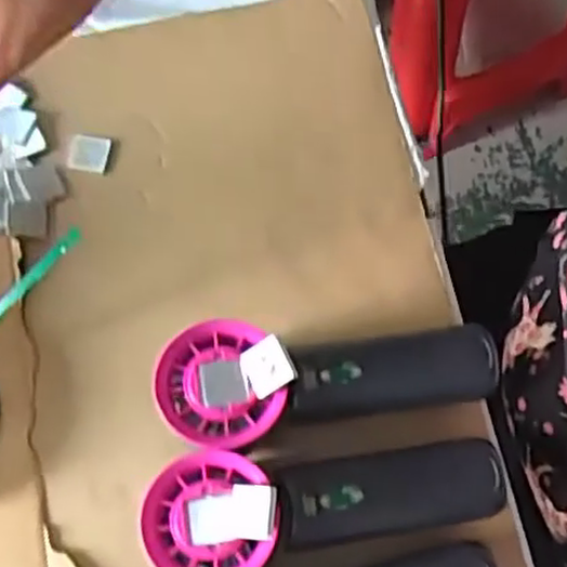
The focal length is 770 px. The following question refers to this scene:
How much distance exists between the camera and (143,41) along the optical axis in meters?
0.458

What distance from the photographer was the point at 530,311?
0.393 metres

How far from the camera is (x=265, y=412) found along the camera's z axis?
335 millimetres

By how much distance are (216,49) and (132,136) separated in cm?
7.1

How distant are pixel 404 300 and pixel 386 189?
67 millimetres

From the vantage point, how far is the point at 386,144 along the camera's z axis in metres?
0.438

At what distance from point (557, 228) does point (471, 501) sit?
0.171m

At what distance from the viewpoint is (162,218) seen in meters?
0.429

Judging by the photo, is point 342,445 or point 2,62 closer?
point 2,62

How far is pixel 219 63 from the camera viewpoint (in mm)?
455

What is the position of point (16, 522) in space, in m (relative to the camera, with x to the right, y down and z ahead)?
(-0.127, 0.114, 0.370)

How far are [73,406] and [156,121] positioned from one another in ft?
0.541

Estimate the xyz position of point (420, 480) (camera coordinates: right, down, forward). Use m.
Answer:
(0.061, 0.089, 0.338)

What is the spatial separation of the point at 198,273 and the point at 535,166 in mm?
957

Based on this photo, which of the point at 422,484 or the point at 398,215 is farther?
the point at 398,215

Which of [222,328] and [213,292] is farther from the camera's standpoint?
[213,292]

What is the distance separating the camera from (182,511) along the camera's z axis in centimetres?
32.1

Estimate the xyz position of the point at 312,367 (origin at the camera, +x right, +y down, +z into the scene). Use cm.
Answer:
(1.3, 3.8, 35.1)

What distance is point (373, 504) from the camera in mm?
332

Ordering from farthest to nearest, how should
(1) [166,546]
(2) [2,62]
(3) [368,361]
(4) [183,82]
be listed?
1. (4) [183,82]
2. (3) [368,361]
3. (1) [166,546]
4. (2) [2,62]

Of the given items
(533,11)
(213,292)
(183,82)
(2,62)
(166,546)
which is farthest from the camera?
(533,11)

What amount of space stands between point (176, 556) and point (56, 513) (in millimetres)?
84

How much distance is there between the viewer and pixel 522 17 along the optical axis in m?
1.364
